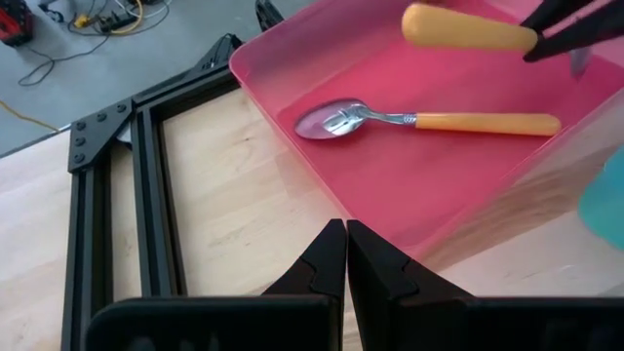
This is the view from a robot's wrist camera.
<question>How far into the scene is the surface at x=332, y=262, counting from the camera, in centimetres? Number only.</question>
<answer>7.2</answer>
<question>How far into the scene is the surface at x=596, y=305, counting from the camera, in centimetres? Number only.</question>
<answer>3.5</answer>
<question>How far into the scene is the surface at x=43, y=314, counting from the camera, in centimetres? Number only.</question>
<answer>22.1</answer>
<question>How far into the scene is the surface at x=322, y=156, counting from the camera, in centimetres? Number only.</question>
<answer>24.8</answer>
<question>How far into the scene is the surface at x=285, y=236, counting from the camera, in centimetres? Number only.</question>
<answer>22.2</answer>
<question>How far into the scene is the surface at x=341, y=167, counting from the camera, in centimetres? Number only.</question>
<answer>24.0</answer>
